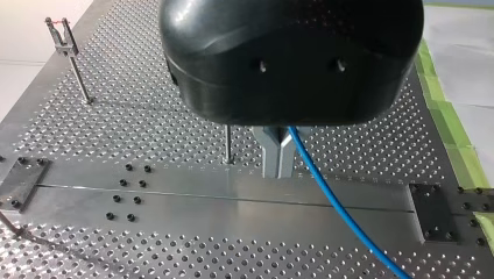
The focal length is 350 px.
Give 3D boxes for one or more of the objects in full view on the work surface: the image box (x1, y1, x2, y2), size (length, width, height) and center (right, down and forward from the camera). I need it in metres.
1. metal post: [224, 124, 233, 164], [0.030, 0.013, 0.052], [-0.030, 0.010, 0.577] m

